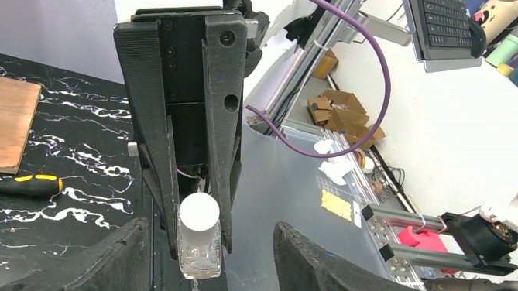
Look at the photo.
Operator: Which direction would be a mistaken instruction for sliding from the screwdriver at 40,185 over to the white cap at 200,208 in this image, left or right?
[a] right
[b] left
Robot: [b]
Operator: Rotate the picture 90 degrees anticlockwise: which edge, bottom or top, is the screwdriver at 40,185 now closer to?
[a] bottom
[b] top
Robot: [a]
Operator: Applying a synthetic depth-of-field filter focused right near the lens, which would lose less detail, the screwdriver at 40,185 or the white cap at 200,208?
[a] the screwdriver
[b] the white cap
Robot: [b]
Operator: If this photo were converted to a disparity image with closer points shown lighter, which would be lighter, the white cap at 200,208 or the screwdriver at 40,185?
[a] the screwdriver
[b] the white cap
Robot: [b]
